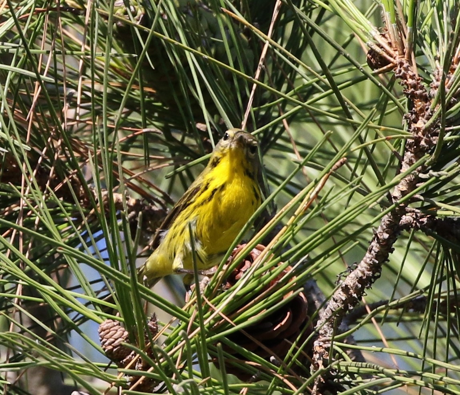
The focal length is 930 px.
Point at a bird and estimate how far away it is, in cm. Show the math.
Position in the image: (207, 211)
Edge pixels: (151, 286), (256, 139)
Span in pixels = sqrt((256 - 151)**2 + (286 - 139)**2) = 181 px
Actual span ~ 11.3 cm
Depth = focal length * actual span / span in pixels = 930 * 11.3 / 181 = 58.1 cm
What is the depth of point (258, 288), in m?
0.394
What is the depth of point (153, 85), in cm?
52.1
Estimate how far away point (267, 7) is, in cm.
54.1
